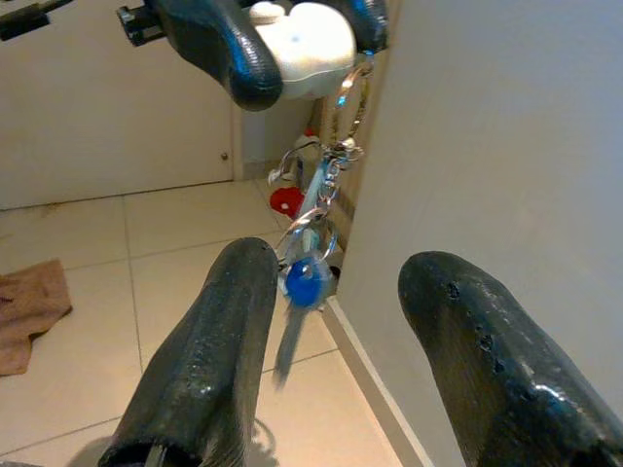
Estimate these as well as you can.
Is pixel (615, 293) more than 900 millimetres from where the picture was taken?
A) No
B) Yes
A
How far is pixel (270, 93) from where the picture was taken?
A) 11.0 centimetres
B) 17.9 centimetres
A
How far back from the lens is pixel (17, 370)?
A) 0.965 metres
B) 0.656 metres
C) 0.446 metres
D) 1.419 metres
A
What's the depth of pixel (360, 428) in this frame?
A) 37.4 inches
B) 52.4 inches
A
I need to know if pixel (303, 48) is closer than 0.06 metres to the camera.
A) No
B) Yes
A
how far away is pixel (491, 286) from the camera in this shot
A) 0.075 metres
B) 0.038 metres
A
